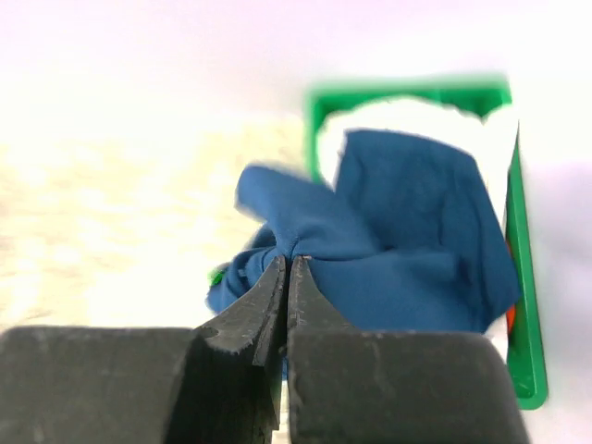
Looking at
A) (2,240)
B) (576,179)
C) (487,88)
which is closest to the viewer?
(576,179)

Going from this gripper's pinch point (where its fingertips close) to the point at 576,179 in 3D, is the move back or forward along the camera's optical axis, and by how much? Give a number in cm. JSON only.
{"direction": "forward", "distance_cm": 17.8}

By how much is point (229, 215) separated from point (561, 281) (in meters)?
0.402

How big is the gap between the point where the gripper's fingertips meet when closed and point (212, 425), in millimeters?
107

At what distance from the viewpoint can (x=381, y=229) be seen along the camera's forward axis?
0.402 m

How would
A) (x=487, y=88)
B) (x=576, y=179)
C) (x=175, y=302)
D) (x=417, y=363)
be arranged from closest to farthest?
(x=417, y=363), (x=576, y=179), (x=487, y=88), (x=175, y=302)

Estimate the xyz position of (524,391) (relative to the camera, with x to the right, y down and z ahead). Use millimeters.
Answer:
(230, 179, 374)

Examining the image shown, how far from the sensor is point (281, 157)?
53.3cm

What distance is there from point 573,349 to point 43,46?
0.625 metres

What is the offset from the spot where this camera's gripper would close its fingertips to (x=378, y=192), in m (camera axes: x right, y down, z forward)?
(0.091, -0.050, 0.268)

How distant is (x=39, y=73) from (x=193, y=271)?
0.311 metres

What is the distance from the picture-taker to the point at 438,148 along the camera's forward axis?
0.423 m

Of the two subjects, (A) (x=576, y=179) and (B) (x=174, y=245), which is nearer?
(A) (x=576, y=179)

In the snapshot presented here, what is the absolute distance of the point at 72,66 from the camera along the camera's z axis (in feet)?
1.398

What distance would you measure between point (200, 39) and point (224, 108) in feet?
0.447

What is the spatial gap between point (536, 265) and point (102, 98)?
1.905ft

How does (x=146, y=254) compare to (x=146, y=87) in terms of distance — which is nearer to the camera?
(x=146, y=87)

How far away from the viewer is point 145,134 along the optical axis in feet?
1.877

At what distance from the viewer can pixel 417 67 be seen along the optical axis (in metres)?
0.426

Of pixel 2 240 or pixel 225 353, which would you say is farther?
pixel 2 240

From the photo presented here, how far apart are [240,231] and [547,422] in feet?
1.383

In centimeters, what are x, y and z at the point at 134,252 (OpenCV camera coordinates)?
(-24.6, 4.6, 52.7)

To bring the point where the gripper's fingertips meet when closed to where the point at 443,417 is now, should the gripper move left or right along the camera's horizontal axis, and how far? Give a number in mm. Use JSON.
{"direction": "right", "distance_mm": 17}

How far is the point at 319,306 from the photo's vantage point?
93mm

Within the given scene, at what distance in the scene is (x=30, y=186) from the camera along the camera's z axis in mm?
577

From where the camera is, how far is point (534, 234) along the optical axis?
40.2 cm

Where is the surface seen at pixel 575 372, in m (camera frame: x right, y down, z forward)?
(0.252, 0.141, 0.333)
